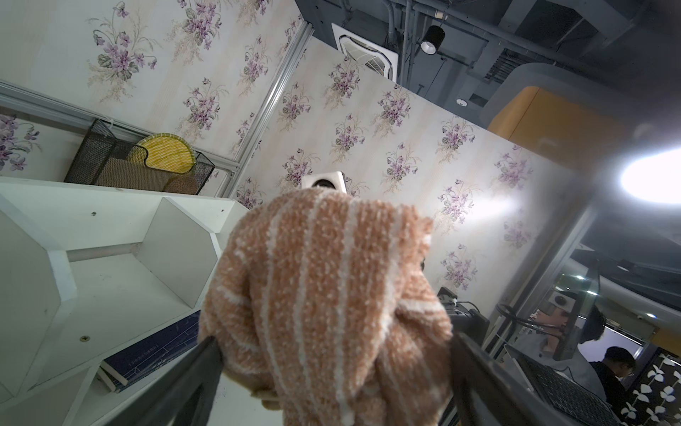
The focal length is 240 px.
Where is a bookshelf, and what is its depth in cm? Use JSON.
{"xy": [111, 287], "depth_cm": 31.9}
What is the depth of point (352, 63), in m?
0.865
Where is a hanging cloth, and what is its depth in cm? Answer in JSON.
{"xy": [325, 302], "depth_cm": 7.7}
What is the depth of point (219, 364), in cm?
9.4
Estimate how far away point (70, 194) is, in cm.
26.9
